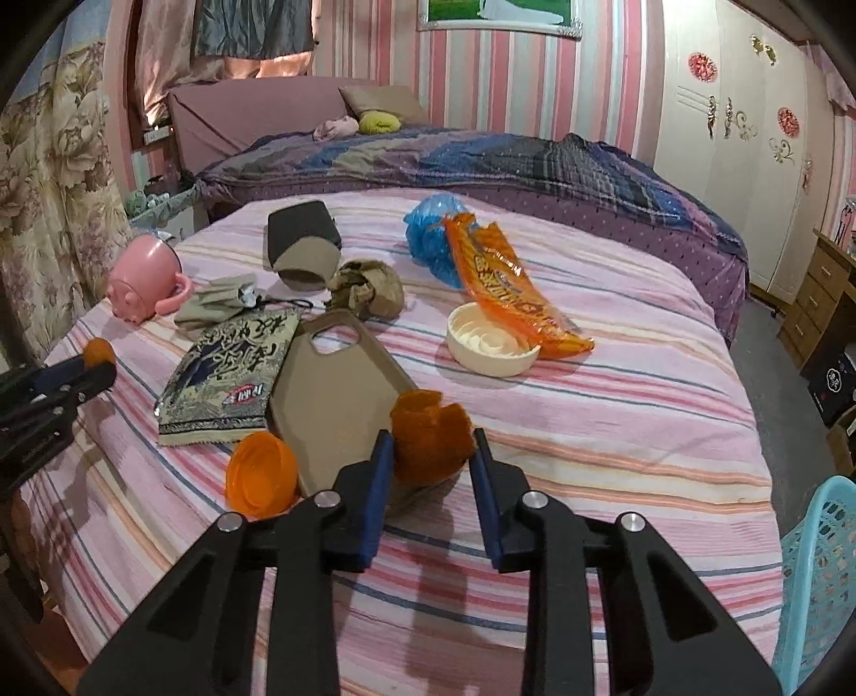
In the camera's frame, with x right, y up, z forward, what is the (x, y, z) position of the orange wrapper in mm?
Answer: (54, 45, 238)
In the camera's frame, with x right, y up, z forward, what is the (x, y, z) position of the white lid in mm?
Answer: (39, 5, 202)
Give the printed snack packet's coordinates in the camera frame, in mm, with axes x right, y up, z forward.
Answer: (-125, -12, 180)
